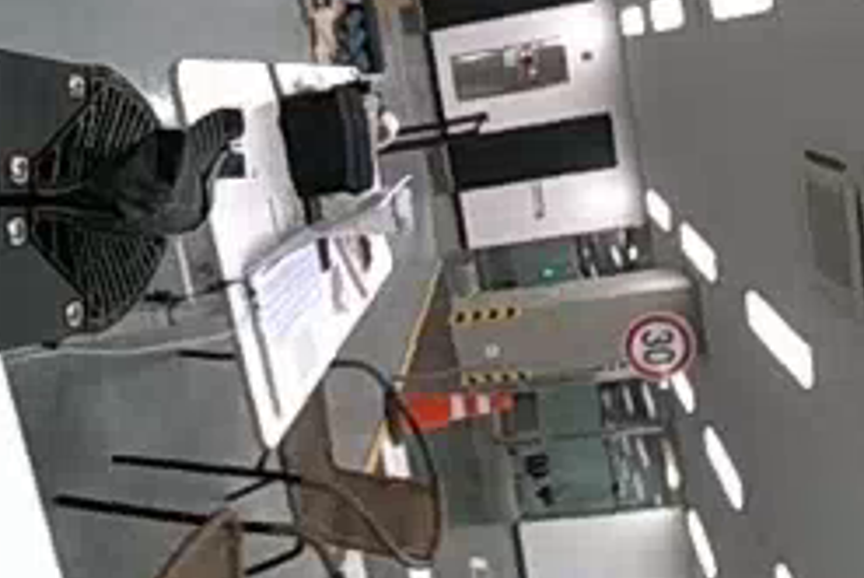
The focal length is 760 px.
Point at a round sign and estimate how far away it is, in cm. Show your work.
Position in the image: (659, 334)
Edges: (627, 346), (694, 346)
Apparent size = 694 - 627 = 67 px
True size ≈ 44.2 cm
Depth = focal length * true size / apparent size = 760 * 44.2 / 67 = 501.4 cm
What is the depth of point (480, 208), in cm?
862.0
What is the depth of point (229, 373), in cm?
266.3
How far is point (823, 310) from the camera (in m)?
4.310
